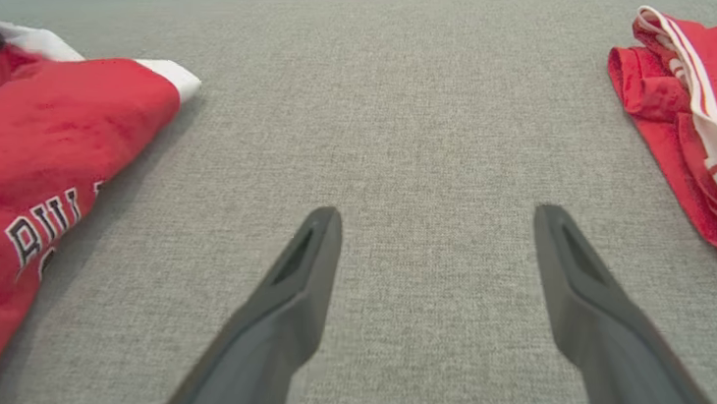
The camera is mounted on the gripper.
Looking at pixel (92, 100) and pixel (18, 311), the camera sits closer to pixel (18, 311).
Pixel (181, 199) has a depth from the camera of 23.4cm.
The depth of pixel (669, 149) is 20.9cm.
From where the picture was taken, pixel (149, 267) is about 21.0cm away.
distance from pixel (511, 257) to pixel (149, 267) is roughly 14.7cm
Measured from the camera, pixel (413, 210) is 20.9cm away.
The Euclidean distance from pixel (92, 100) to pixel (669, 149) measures 26.6cm.
